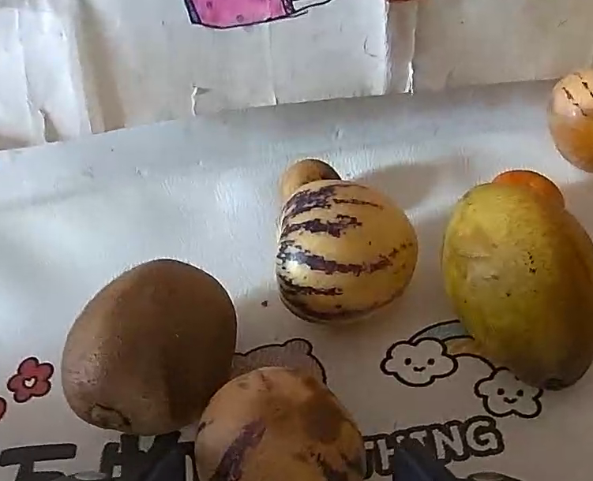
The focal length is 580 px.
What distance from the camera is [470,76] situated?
267mm

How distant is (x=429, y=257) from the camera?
0.785 ft

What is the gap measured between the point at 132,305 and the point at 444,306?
0.381 feet

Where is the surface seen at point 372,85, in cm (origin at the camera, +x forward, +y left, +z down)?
(26.4, -3.5, -7.2)

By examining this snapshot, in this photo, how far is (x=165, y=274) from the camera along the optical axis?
0.615ft

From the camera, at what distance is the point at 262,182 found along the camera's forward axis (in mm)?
284

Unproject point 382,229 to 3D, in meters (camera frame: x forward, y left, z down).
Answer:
(0.197, -0.029, -0.004)

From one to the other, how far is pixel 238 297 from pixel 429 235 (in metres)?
0.09

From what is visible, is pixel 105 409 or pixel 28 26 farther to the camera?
pixel 28 26

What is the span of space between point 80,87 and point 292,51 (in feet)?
0.31

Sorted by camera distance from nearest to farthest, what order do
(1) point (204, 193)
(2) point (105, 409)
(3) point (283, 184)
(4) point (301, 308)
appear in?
(2) point (105, 409), (4) point (301, 308), (3) point (283, 184), (1) point (204, 193)

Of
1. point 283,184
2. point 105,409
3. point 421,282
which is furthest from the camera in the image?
point 283,184

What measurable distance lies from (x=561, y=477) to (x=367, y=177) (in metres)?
0.16

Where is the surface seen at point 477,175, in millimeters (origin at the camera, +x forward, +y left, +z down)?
(270, -85, -32)

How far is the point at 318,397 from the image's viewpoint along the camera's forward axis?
154 millimetres

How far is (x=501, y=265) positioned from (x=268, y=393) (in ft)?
0.27

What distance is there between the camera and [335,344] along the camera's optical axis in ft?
0.71

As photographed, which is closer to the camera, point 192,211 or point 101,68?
point 101,68

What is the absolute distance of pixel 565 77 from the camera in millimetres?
271

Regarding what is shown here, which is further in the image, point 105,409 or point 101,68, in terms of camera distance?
point 101,68

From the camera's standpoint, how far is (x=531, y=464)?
0.17 m

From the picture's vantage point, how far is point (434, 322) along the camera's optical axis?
217 millimetres

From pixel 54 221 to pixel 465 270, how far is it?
0.675ft
